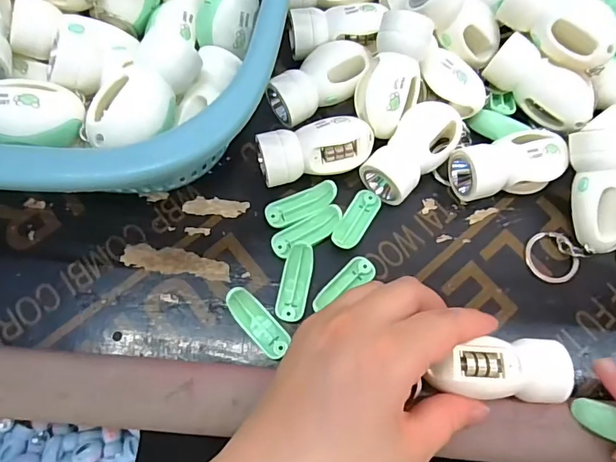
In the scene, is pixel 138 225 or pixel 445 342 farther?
pixel 138 225

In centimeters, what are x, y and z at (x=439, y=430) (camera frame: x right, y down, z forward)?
(5.6, 8.5, 19.5)

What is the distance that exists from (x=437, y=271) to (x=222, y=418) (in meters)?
0.14

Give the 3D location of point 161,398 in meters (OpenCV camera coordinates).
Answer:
(-0.070, 0.080, 0.220)

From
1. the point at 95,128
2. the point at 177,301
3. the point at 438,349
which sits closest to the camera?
the point at 438,349

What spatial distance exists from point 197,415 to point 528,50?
0.27m

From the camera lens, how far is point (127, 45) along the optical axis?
0.797 ft

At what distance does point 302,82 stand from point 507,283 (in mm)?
162

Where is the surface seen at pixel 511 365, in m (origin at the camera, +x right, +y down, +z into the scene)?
(0.095, 0.063, 0.215)

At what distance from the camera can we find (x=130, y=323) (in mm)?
241

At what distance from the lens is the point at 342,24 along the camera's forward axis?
28.1 centimetres

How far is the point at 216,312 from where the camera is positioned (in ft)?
0.81

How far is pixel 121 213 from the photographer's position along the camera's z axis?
262 mm

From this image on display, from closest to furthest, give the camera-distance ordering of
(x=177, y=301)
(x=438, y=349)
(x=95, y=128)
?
(x=438, y=349) → (x=95, y=128) → (x=177, y=301)

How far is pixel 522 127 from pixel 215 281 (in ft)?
0.66

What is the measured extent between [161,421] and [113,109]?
147 mm

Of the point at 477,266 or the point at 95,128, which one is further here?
the point at 477,266

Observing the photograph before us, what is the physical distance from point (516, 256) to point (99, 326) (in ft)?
0.76

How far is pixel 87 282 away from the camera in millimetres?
248

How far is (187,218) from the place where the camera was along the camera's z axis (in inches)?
10.35

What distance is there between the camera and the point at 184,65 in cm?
23.1

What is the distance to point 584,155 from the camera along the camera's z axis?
0.25 meters
